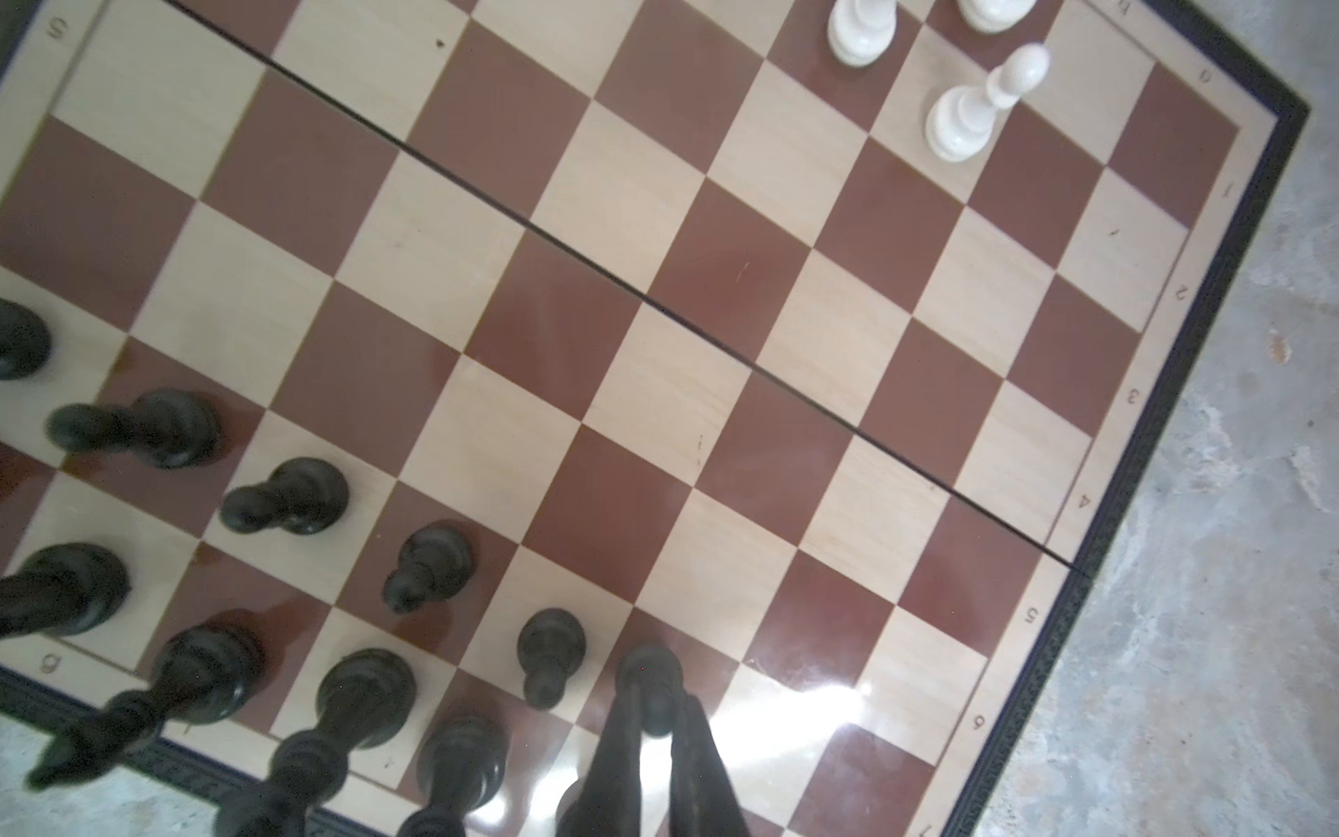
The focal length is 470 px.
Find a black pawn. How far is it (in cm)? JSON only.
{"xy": [300, 501], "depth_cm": 9.8}
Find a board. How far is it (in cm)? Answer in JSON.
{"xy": [579, 263], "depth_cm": 11.2}
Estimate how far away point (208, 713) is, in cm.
9.9
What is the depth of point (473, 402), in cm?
11.0
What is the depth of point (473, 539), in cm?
11.1
